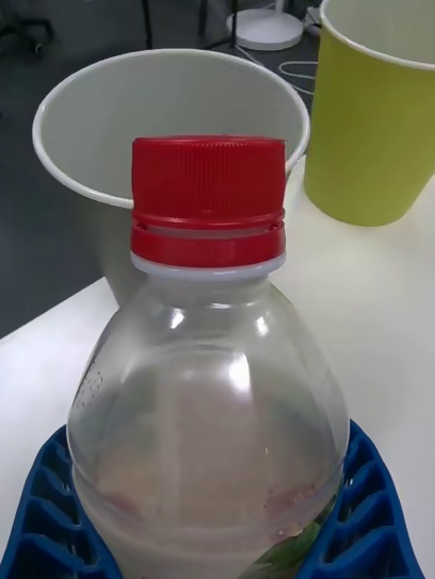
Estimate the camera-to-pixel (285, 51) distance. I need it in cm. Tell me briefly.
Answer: It's 241.3cm away.
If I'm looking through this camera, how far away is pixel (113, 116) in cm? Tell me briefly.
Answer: Somewhere near 38.6cm.
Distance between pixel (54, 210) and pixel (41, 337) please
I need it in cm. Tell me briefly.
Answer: roughly 129.8cm
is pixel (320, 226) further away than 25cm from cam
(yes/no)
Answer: Yes.
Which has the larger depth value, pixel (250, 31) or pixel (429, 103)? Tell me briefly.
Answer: That would be pixel (250, 31).
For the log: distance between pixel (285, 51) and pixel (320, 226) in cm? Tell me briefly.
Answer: About 227.8cm, straight-line.
